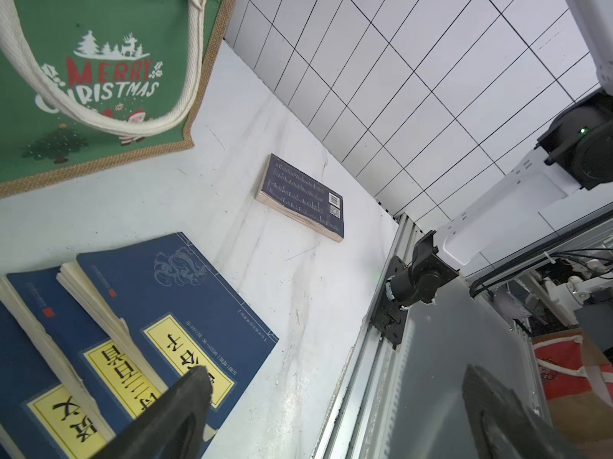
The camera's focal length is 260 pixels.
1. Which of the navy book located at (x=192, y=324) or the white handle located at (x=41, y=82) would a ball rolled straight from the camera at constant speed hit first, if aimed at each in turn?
the white handle
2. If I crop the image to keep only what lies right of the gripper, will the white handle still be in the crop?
no
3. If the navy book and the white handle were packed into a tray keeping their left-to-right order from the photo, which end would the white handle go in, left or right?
left
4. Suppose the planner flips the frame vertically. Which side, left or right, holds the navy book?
left
